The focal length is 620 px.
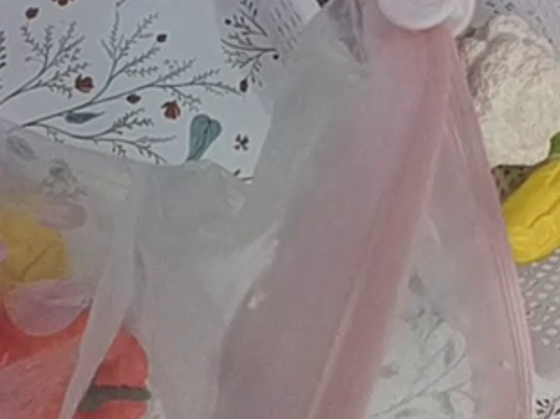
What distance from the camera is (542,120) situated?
423 millimetres

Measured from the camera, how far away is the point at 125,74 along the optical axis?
35.9 centimetres

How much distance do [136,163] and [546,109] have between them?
292 millimetres

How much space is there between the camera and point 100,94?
351 millimetres

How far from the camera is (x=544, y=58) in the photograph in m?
0.416

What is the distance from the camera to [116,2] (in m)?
0.359

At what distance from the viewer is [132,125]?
14.07 inches

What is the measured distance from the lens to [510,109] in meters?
0.413

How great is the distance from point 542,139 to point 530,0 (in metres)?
0.117

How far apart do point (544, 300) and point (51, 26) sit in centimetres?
38.3

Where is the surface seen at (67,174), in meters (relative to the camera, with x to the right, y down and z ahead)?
(-0.118, -0.019, 0.328)

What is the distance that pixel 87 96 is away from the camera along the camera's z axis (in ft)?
1.140

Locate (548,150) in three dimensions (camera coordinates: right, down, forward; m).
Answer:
(0.208, -0.044, 0.447)

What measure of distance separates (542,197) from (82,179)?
0.324 meters

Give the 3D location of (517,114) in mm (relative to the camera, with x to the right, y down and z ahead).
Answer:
(171, -67, 416)

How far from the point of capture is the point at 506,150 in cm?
43.0
